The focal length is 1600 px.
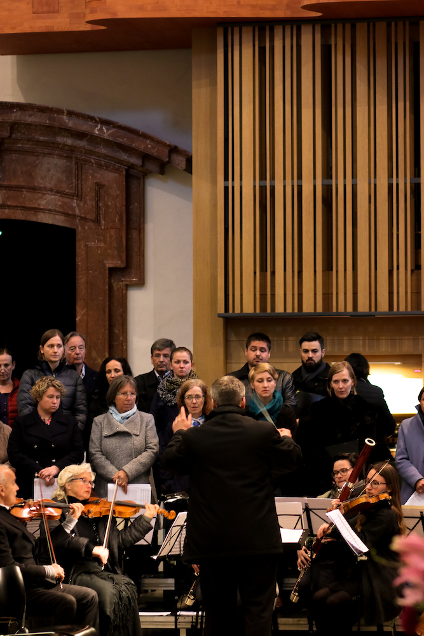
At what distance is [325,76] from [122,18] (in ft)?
6.54

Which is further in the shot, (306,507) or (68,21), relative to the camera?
(68,21)

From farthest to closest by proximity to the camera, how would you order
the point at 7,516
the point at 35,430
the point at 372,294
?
the point at 372,294 → the point at 35,430 → the point at 7,516

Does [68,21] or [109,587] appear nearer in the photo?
[109,587]

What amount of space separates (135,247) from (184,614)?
6.69 meters

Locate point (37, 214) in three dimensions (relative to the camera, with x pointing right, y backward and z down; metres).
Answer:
(-1.79, -16.37, -1.06)

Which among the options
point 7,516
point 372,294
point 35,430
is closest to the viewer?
point 7,516

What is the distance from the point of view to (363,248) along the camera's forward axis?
1430cm

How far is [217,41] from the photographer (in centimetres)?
1468

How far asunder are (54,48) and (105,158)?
123 cm

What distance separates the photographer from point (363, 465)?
10109 millimetres

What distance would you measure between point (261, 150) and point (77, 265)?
8.35 feet

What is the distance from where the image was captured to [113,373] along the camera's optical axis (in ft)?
40.6

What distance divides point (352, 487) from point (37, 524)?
79.7 inches

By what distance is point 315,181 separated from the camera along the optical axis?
1452 centimetres

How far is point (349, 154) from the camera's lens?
14.4 m

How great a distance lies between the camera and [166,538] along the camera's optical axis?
9.50 meters

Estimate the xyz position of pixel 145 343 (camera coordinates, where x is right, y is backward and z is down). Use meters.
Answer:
(-0.68, -16.34, 0.26)

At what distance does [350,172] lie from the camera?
1445 centimetres

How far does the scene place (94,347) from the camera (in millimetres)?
16094

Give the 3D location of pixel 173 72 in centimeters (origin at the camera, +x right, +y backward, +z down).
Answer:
(-39, -1637, -251)

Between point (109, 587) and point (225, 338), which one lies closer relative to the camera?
point (109, 587)

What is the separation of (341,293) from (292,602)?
4214mm
